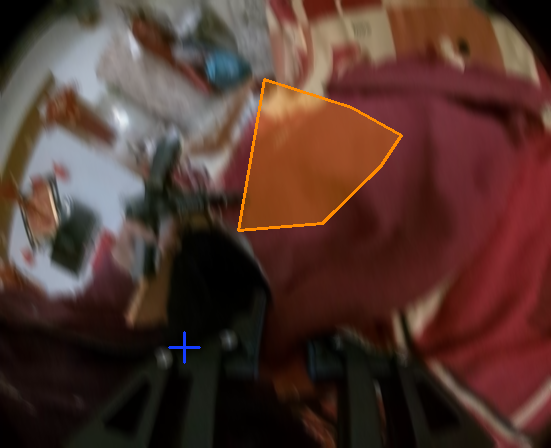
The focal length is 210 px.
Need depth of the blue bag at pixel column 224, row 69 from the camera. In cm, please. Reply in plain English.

The camera sees the blue bag at pixel column 224, row 69 at a depth of 81.0 centimeters.

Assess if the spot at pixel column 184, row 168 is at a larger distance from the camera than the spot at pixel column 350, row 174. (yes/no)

yes

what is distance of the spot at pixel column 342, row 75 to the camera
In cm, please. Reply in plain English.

Seen from the camera, the spot at pixel column 342, row 75 lies at a depth of 29.6 centimeters.

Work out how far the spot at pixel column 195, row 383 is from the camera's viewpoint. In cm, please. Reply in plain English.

Judging by eye, the spot at pixel column 195, row 383 is 5.3 centimeters from the camera.

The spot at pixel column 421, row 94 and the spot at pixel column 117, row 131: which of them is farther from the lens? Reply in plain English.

Of the pair the spot at pixel column 421, row 94 and the spot at pixel column 117, row 131, the one farther out is the spot at pixel column 117, row 131.

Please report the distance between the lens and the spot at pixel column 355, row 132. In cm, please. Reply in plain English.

The distance from the camera to the spot at pixel column 355, row 132 is 21.9 centimeters.

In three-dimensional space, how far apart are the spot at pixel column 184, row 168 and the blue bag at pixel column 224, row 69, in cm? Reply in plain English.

The spot at pixel column 184, row 168 and the blue bag at pixel column 224, row 69 are 70.0 centimeters apart.

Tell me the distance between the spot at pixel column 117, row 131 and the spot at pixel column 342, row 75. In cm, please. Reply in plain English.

The distance from the spot at pixel column 117, row 131 to the spot at pixel column 342, row 75 is 191.1 centimeters.

